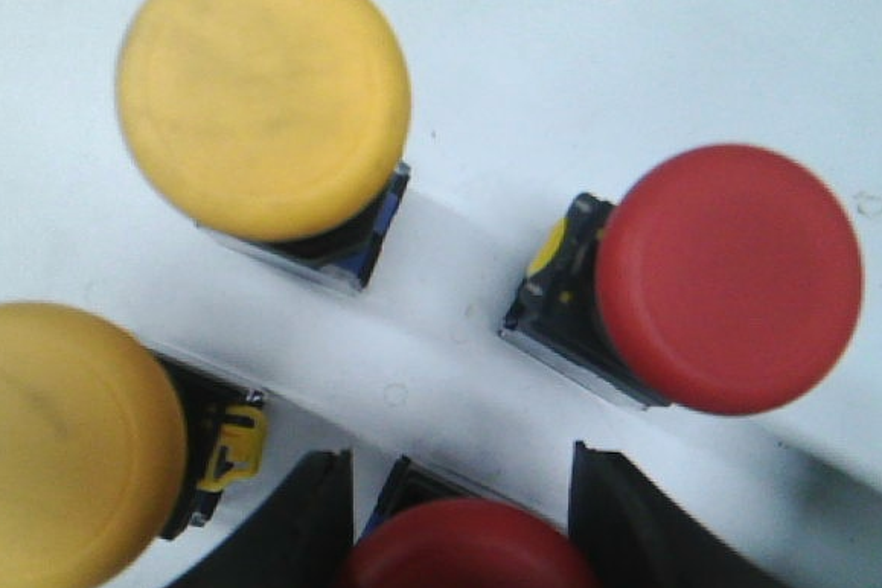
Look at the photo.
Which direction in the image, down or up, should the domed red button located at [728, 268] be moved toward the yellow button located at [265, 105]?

Up

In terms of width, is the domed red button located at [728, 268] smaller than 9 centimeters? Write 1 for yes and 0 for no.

1

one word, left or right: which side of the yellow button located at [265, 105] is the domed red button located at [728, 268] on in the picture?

Right

